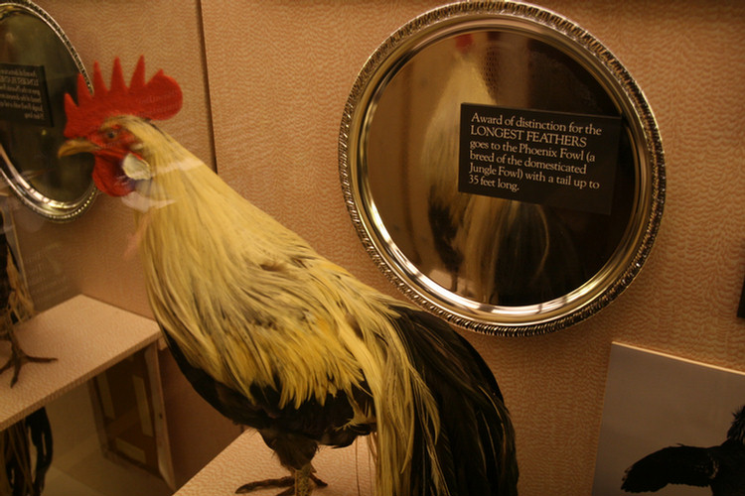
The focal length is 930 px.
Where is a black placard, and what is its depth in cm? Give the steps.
Position in the image: (539, 157)
Edge pixels: (460, 145), (615, 167)
Size in pixels = sqrt((615 - 460)**2 + (167 - 145)**2) = 157 px
True size ~ 15.0 cm
Depth = focal length * true size / size in pixels = 930 * 15.0 / 157 = 88.9 cm
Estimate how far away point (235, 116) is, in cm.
103.8
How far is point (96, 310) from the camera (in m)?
1.179
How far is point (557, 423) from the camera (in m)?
1.006
